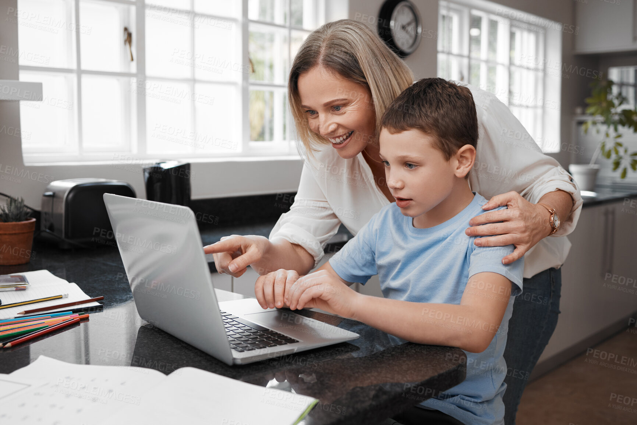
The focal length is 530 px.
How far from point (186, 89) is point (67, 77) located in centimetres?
49

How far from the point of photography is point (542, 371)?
271 centimetres

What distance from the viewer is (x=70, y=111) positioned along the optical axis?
1958 mm

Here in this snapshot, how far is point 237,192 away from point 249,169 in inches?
4.6

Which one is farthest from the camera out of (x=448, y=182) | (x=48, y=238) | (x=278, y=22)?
(x=278, y=22)

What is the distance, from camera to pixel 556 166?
125 cm

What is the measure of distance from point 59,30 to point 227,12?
743 mm

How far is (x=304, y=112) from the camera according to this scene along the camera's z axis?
1.31 meters

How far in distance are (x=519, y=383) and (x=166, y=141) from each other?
1.61m

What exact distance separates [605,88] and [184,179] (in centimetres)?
330

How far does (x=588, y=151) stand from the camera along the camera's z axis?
4375 mm

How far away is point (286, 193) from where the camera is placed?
249cm

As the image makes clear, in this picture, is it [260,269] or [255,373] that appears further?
[260,269]

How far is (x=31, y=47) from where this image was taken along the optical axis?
184 centimetres

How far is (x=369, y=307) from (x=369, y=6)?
2214mm

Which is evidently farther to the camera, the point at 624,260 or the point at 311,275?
the point at 624,260

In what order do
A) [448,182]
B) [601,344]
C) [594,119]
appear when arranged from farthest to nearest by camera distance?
[594,119]
[601,344]
[448,182]

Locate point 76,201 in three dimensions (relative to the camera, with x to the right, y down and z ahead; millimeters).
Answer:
(-740, -34, 1611)

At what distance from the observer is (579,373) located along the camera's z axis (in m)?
2.73

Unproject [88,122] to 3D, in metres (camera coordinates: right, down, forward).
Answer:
(-0.88, -0.34, 2.01)

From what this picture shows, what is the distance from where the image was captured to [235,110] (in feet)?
7.97

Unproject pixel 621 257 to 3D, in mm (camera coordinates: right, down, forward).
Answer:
(1844, 275, 3201)

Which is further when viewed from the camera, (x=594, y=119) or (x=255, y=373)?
(x=594, y=119)
